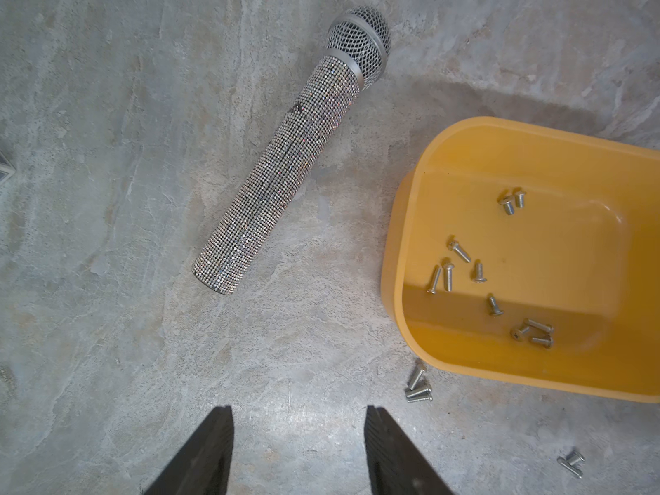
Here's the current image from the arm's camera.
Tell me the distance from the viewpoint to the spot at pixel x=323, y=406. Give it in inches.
9.8 inches
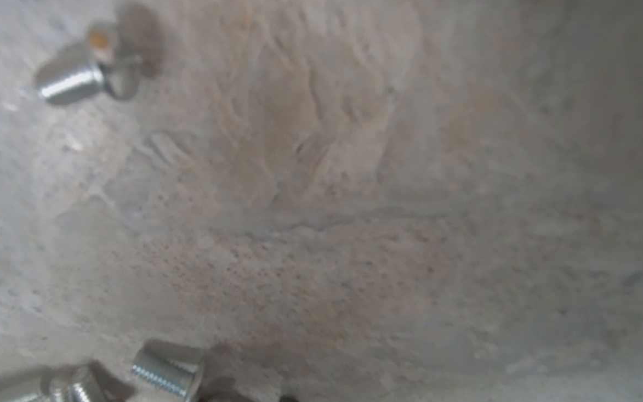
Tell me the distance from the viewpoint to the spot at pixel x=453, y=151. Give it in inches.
2.5 inches
